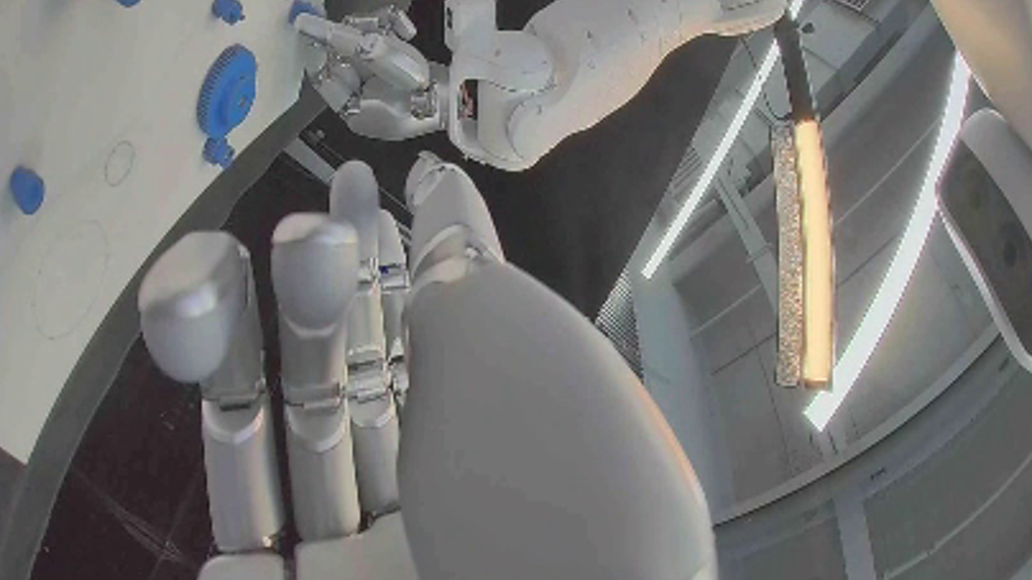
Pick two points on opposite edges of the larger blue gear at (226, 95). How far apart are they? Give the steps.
Physical size ≈ 6.0 cm
Endpoints: (213, 137), (243, 47)
Apparent size = √((243 − 213)² + (137 − 47)²) = 95 px
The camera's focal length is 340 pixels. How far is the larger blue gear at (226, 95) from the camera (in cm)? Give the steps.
Distance = focal length × physical size ÷ apparent size = 340 × 6.0 ÷ 95 = 21.5 cm
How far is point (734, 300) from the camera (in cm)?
249.8
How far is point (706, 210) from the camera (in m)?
2.741
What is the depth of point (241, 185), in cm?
34.4
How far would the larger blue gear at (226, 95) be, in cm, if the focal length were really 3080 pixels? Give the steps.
Distance = focal length × physical size ÷ apparent size = 3080 × 6.0 ÷ 95 = 194.5 cm
